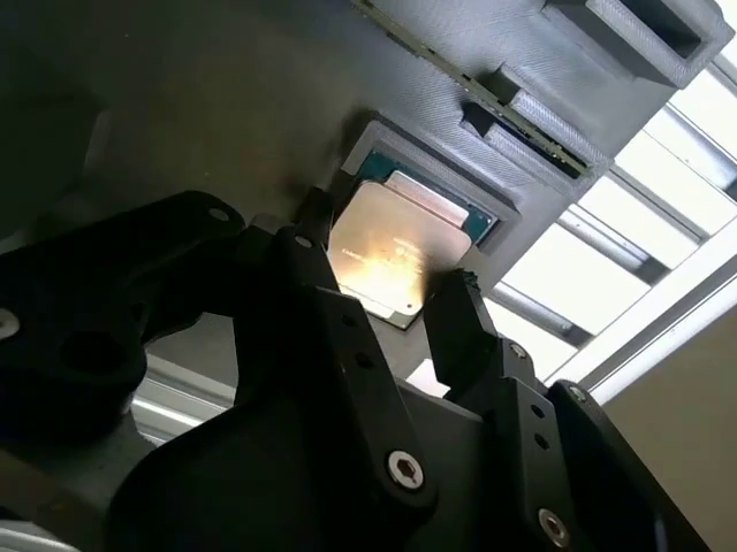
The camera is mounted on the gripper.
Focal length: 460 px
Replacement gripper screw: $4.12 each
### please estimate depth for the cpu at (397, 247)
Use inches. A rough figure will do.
6 in

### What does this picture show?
A black robotic gripper reaches toward a computer processor with a shiny metal lid, which sits in a grey holder beside a thin circuit board standing in slots.

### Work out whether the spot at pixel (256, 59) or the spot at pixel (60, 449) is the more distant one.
The spot at pixel (256, 59)

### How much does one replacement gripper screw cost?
$4.12

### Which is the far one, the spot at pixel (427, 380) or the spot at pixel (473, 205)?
The spot at pixel (427, 380)

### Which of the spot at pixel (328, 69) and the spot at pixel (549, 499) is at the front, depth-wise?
The spot at pixel (549, 499)

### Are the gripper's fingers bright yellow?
No, they're black.

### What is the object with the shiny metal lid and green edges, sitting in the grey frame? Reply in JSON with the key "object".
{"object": "computer processor (CPU)"}

